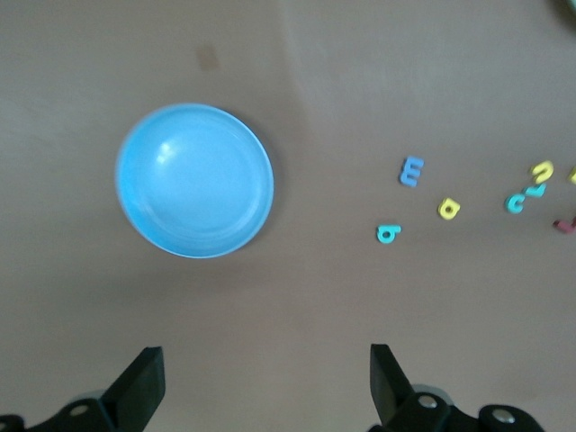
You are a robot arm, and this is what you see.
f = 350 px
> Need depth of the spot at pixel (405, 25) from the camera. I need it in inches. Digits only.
16.9
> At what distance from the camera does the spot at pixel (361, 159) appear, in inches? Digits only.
18.4
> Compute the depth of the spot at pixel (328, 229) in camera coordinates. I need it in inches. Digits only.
19.3
